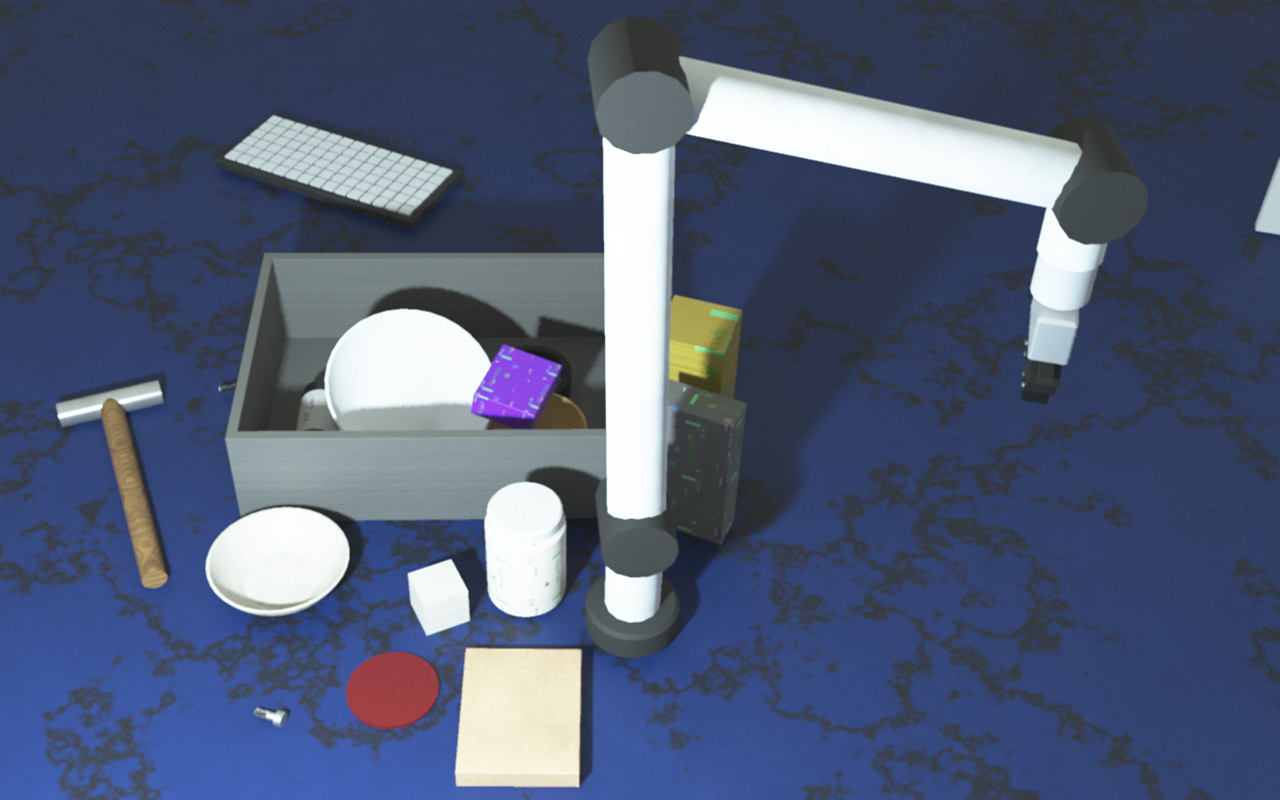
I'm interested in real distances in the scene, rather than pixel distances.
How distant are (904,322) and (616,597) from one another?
609mm

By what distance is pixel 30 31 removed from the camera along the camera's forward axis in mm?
2357

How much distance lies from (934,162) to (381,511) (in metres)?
0.732

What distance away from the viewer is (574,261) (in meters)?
1.806

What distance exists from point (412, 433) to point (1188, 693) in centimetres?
79.7

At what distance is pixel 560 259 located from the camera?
5.917 feet

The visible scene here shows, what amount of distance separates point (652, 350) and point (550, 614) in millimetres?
390

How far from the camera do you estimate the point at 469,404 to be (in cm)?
172.2

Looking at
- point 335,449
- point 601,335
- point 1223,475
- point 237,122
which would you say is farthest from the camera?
point 237,122

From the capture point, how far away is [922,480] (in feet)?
5.679

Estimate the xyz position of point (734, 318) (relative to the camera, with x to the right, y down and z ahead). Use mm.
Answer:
(96, -83, 1620)

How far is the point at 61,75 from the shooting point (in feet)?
7.452

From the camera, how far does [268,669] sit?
151.5 cm

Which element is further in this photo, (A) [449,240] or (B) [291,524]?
(A) [449,240]

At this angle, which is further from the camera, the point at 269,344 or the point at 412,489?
the point at 269,344

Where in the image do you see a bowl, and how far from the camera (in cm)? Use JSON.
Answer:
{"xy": [277, 561], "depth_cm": 160.9}

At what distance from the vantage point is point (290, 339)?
1.863m

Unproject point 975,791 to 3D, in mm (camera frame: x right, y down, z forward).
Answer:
(304, 355, 1441)
